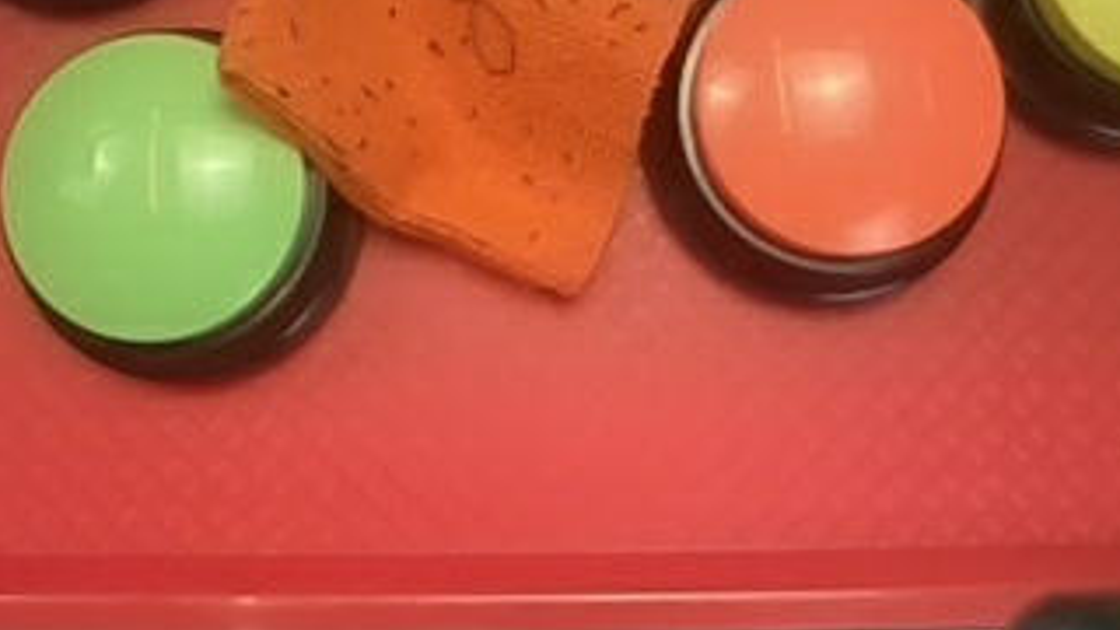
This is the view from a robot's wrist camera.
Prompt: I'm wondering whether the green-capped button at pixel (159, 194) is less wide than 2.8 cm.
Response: nope

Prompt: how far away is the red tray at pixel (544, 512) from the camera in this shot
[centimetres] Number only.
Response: 28.7

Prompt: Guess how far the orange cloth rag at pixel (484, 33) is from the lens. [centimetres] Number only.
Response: 26.2

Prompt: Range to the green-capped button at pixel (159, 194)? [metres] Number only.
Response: 0.252

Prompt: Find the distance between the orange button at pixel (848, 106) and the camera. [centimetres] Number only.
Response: 25.6

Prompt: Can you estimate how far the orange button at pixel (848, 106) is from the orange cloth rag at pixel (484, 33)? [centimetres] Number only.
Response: 8.3

